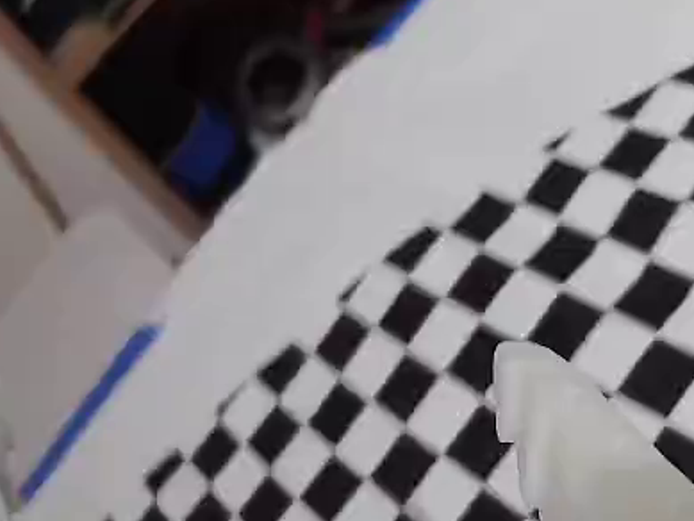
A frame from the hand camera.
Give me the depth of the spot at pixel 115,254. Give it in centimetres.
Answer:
98.3 centimetres
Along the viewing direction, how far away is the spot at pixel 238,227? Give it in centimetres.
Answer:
44.1 centimetres
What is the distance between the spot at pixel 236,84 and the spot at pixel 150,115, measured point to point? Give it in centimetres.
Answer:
12.1 centimetres
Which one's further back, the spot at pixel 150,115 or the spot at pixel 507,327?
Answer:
the spot at pixel 150,115
